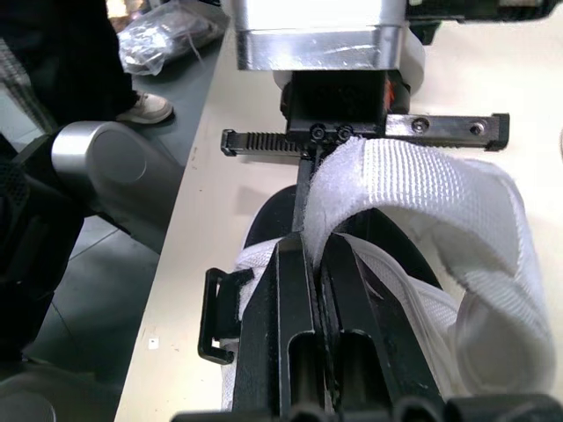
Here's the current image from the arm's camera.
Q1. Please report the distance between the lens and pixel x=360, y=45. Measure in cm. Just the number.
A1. 8.1

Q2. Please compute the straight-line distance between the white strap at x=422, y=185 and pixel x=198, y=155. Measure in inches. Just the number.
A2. 6.9

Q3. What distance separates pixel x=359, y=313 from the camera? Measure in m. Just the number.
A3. 0.063

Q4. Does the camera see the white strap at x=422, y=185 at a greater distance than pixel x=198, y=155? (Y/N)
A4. N

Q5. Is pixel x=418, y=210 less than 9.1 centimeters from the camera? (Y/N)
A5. Y

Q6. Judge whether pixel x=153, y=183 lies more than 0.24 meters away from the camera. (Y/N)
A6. Y

